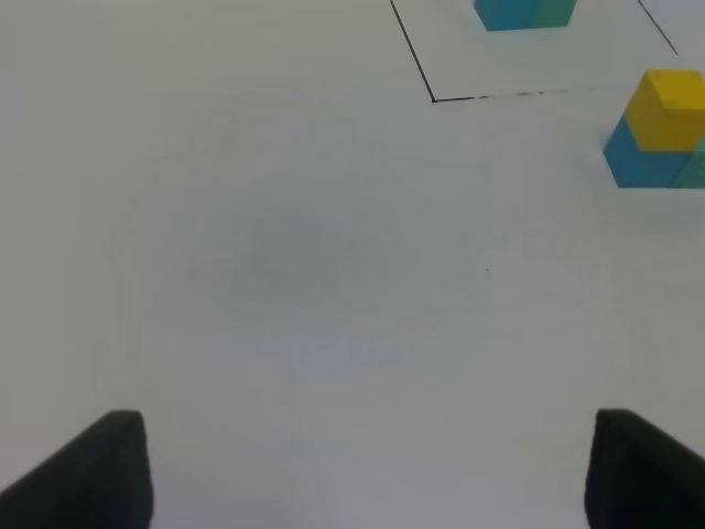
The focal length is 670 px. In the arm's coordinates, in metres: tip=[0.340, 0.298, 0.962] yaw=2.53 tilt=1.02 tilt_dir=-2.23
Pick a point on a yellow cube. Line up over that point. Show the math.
Yellow cube: pixel (666, 105)
Where the gripper would land: below the image
Gap right in the image ≈ 0.216 m
Gap up in the image ≈ 0.297 m
Image right, in the arm's axes = (cos(yaw), sin(yaw)) = (cos(2.53), sin(2.53)) = (-0.819, 0.574)
Image up, in the arm's axes = (-sin(yaw), cos(yaw)) = (-0.574, -0.819)
Move = gap right × image right + gap up × image up = 0.216 × (-0.819, 0.574) + 0.297 × (-0.574, -0.819) = (-0.347, -0.119) m
Goal = tip + move = (0.340, 0.298) + (-0.347, -0.119) = (-0.007, 0.179) m
Distance to move = √((-0.347)² + (-0.119)²) = 0.367 m
Lined up before the move (within 0.02 m)? 0.367 ≥ 0.02, so no
